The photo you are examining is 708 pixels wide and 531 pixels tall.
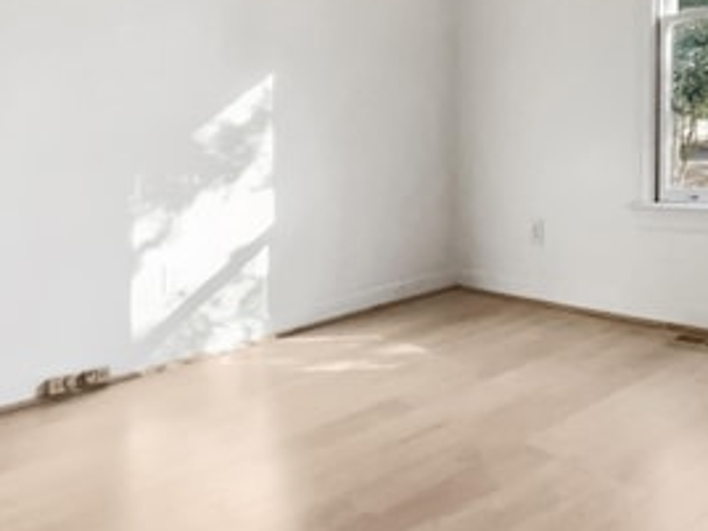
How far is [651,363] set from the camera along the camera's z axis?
2426 mm

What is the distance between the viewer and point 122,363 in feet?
9.42

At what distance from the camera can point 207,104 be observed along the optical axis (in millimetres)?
2936

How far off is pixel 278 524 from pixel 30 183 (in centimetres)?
158

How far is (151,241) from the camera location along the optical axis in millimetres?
2890

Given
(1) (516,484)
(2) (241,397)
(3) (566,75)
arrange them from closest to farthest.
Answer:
1. (1) (516,484)
2. (2) (241,397)
3. (3) (566,75)

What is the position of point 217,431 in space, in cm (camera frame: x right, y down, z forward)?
(-38, 48, 227)

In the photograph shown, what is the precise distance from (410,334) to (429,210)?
0.91m

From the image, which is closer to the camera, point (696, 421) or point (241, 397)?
point (696, 421)

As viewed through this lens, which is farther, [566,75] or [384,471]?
[566,75]

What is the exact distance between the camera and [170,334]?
2.97 metres

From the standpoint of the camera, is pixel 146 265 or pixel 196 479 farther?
pixel 146 265

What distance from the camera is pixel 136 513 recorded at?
182 centimetres

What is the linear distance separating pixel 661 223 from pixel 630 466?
4.64 ft

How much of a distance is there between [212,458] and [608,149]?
207cm

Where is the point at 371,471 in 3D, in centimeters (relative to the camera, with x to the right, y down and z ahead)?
(7, 51, 187)

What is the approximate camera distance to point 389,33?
134 inches

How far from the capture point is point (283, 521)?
169 centimetres

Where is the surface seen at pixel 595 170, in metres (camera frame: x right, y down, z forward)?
(1.15, -0.46, 3.04)

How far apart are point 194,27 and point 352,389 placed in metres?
1.58

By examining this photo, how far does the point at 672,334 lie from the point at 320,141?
181 centimetres

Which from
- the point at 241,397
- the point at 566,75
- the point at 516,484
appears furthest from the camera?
the point at 566,75

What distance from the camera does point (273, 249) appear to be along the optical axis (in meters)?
3.22
